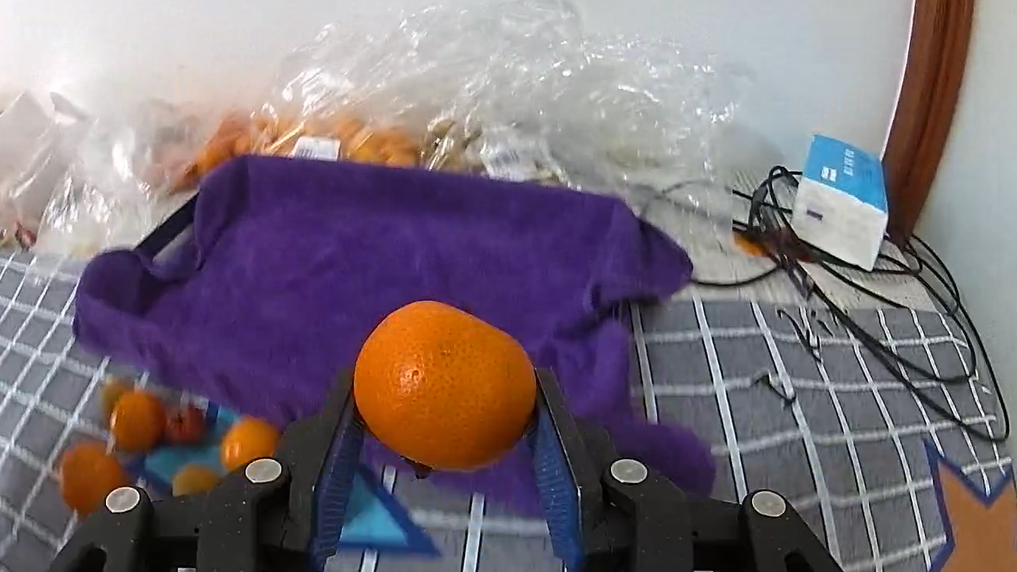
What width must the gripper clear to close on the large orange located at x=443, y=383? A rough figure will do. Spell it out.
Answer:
four centimetres
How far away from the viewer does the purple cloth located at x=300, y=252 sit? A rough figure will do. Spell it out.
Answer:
thirty-three centimetres
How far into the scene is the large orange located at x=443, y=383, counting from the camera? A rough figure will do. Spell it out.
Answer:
nine centimetres
